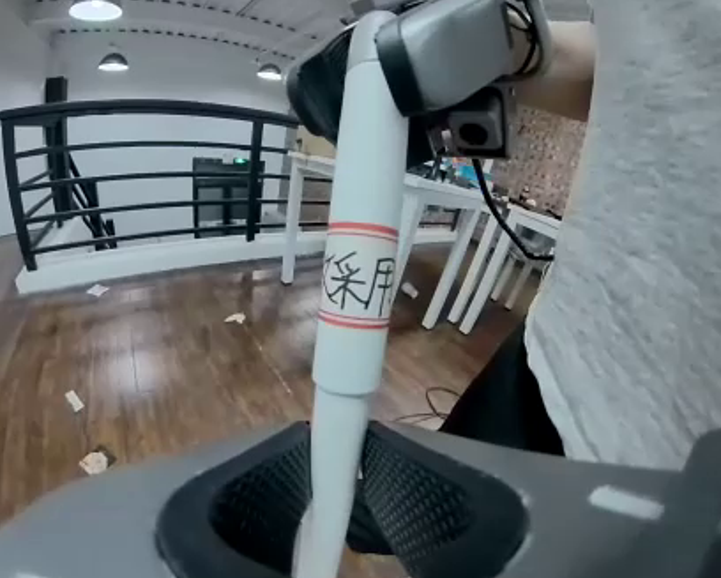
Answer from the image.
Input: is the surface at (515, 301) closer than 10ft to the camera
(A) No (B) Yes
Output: (B)
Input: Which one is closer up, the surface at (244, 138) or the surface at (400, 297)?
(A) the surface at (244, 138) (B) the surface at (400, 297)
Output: (B)
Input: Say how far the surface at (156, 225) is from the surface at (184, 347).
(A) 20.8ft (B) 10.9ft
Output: (A)
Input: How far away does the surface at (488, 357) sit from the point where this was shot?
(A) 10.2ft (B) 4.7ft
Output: (B)
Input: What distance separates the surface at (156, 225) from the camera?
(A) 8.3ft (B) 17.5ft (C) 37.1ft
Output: (B)
